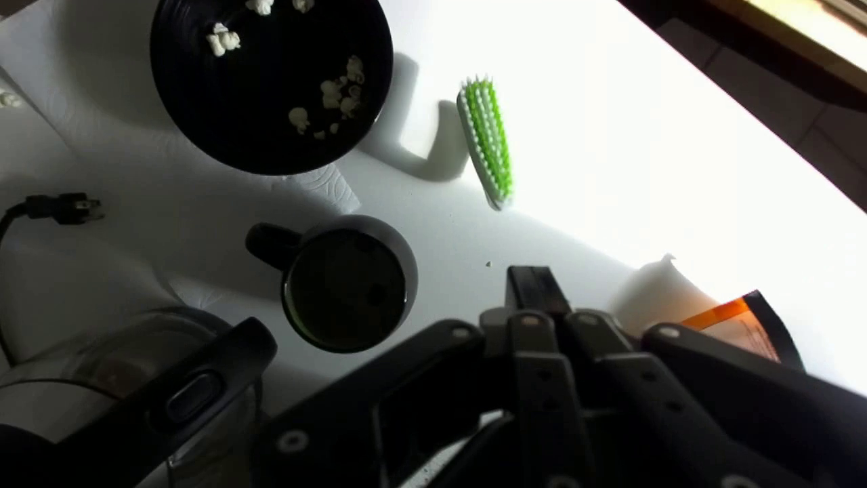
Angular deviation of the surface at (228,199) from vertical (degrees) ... 89
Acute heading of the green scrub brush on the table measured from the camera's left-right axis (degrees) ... 76
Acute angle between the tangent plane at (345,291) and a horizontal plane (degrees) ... 2
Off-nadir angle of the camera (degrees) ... 6
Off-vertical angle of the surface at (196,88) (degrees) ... 16
